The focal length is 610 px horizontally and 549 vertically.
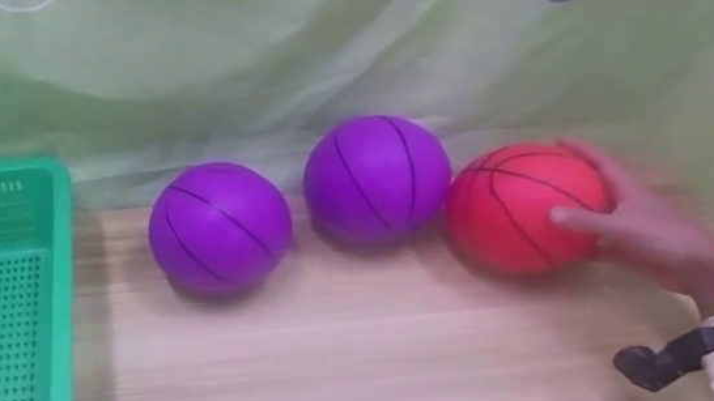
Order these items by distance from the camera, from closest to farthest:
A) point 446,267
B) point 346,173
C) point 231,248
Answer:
point 231,248 → point 346,173 → point 446,267

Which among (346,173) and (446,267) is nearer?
(346,173)

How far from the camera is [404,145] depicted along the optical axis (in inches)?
22.07

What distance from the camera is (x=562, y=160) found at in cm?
57.5

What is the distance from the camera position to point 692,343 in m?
0.46

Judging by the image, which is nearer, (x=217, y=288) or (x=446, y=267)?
(x=217, y=288)

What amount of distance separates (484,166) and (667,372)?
21.6 centimetres

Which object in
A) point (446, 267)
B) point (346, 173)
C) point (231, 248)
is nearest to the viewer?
point (231, 248)

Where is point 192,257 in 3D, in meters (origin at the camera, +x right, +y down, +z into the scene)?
(-0.134, 0.053, 0.491)

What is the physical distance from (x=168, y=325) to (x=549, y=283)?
1.153ft

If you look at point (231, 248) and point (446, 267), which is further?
point (446, 267)

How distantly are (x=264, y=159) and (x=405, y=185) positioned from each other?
0.585 ft

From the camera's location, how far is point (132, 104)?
54.3 centimetres

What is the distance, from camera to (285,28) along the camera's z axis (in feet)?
1.72

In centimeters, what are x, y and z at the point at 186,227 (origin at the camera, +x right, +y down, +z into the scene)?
(-13.8, 2.4, 48.8)

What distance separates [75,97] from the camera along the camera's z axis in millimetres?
515

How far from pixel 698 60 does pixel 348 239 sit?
35.8 cm

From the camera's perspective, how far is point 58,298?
41.9 cm

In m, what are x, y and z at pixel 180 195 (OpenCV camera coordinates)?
(-0.146, -0.006, 0.500)

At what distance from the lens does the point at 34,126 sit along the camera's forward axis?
529mm

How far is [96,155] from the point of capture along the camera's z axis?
1.904 feet

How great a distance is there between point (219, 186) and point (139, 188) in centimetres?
16.6

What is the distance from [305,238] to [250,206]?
138 mm
